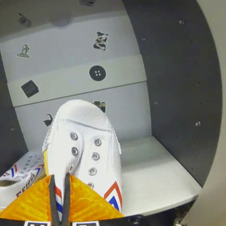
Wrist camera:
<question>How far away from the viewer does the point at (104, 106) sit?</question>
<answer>approx. 40 centimeters</answer>
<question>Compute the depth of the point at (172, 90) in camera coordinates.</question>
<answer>approx. 29 centimeters</answer>
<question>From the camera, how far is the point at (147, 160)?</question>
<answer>approx. 33 centimeters</answer>
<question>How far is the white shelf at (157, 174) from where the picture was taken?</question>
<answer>approx. 28 centimeters</answer>
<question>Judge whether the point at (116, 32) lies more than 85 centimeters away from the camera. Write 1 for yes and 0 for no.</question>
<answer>0</answer>
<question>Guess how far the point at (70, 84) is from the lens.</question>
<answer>approx. 38 centimeters</answer>
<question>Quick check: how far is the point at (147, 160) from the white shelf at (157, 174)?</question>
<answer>approx. 5 centimeters</answer>
